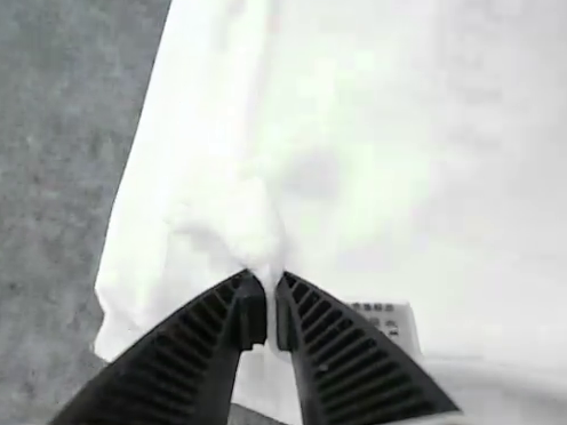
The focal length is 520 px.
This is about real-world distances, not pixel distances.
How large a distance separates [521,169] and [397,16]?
2.23 inches

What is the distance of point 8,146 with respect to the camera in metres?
0.15

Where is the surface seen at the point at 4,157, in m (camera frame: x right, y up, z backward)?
(-0.080, 0.016, -0.150)

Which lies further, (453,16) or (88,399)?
(453,16)

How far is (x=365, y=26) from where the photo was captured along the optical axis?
5.82 inches

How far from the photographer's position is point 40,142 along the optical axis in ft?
0.49

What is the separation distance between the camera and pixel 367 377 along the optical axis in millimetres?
90

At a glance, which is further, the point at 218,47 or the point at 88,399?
the point at 218,47

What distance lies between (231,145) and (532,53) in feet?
0.30

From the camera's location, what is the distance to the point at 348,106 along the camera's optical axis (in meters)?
0.15

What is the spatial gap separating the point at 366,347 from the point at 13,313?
111 mm

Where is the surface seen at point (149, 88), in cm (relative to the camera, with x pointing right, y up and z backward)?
(-3.8, 3.5, -14.8)

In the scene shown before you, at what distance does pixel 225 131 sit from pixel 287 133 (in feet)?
0.06

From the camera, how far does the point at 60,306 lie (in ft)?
0.51

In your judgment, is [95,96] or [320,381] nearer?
[320,381]

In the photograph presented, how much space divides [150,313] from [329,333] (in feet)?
0.21

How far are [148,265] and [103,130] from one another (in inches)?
1.61

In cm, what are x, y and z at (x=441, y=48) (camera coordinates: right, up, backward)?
(4.5, 4.7, -14.8)

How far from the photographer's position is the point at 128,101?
14.9 centimetres

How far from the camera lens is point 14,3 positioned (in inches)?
5.75

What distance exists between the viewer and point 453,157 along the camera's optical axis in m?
0.15
